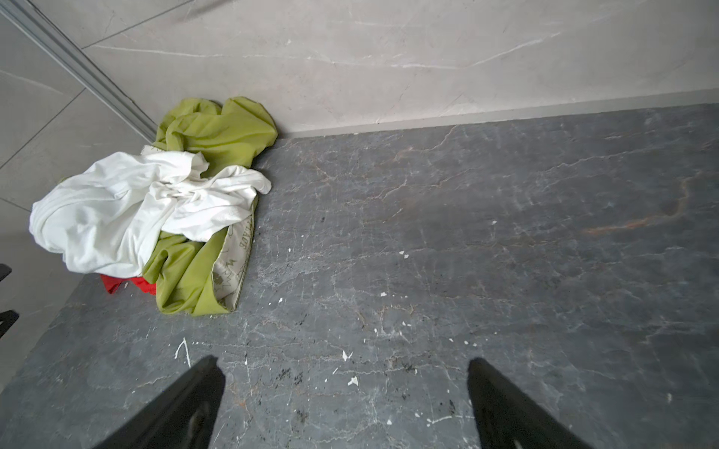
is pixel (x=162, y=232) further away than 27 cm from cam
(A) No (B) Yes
B

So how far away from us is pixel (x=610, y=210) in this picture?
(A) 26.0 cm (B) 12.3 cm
A

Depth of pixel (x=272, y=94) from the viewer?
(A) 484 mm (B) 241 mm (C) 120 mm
A

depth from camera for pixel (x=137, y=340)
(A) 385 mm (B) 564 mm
A

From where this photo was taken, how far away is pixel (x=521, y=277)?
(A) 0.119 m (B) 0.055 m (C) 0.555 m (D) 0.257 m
D

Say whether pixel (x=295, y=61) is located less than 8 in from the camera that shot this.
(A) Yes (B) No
B

